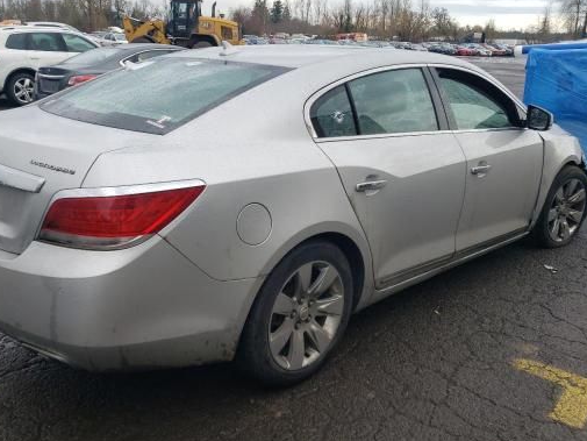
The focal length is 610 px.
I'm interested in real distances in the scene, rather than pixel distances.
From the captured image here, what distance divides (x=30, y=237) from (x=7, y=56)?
1183cm

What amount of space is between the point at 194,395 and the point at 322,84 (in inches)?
63.6

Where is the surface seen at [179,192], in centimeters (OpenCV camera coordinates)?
(-43, -11, 230)

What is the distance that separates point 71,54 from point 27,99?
4.54 feet

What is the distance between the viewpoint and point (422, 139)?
3445 millimetres

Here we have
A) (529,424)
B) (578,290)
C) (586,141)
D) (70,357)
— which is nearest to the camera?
(70,357)

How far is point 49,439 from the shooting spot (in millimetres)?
2485

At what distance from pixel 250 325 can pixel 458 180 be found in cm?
164

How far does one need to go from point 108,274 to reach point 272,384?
1.02 m

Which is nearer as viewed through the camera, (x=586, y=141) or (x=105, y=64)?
(x=586, y=141)

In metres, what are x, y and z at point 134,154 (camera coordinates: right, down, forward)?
(-0.62, -0.26, 2.35)

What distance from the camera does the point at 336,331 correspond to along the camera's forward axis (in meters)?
3.05

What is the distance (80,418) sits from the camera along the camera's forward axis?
2.63m

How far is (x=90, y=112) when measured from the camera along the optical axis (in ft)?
9.66

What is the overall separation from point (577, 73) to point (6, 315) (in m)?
6.42

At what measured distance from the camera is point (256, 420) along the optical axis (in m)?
2.68

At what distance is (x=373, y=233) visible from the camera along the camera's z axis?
3.08 m

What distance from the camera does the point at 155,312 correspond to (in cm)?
231

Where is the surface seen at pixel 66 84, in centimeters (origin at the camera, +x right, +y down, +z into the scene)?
(-347, -208, 923)

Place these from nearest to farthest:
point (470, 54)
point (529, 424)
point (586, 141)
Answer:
point (529, 424) < point (586, 141) < point (470, 54)

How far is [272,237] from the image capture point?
255cm

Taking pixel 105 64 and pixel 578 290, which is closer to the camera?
pixel 578 290

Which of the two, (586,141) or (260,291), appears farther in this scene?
(586,141)
